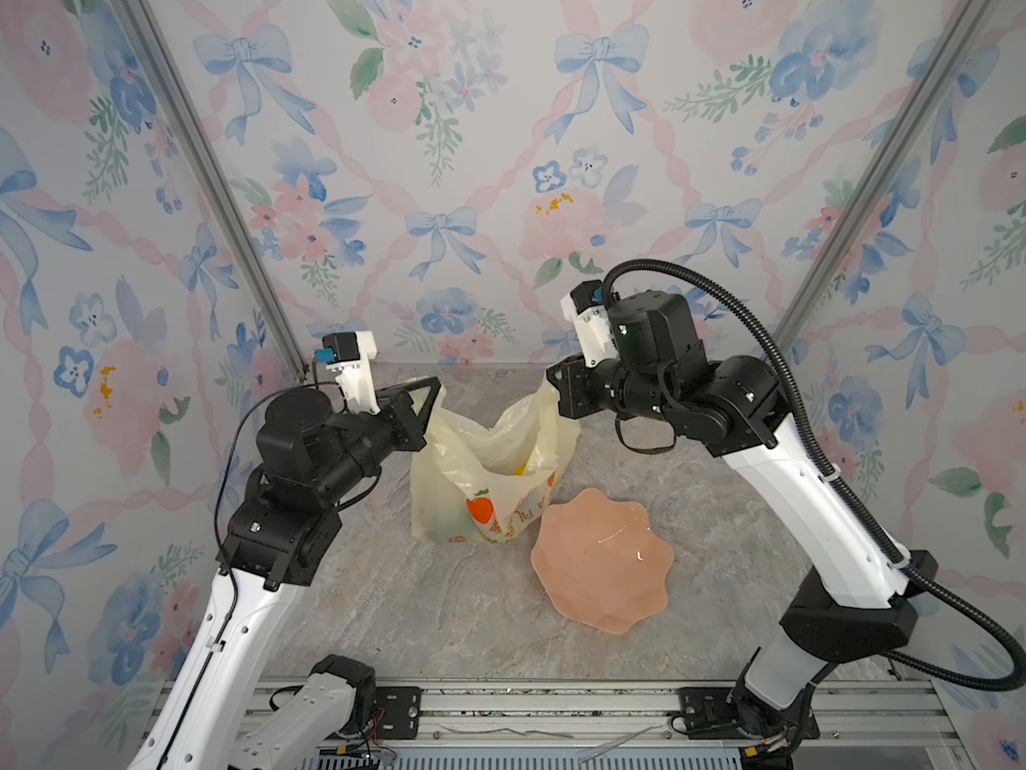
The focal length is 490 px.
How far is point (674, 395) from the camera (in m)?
0.45
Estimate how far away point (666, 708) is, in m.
0.78
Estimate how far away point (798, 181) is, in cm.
93.2
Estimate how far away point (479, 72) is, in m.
0.80
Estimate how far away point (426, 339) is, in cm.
122.9
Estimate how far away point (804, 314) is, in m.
1.12
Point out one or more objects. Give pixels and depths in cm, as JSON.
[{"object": "aluminium base rail", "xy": [472, 731], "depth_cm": 74.4}]
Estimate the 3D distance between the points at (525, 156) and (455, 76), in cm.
17.2
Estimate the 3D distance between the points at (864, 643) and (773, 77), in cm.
85.5
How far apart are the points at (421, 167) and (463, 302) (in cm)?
30.9
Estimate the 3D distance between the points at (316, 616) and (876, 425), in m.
1.08
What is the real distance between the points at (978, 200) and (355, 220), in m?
1.04
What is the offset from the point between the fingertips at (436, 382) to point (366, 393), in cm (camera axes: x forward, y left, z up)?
-8.7, 6.3, -1.9
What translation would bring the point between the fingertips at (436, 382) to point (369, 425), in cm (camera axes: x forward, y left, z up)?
-9.0, 5.9, -5.3
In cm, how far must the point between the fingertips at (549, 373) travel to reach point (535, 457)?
16.3
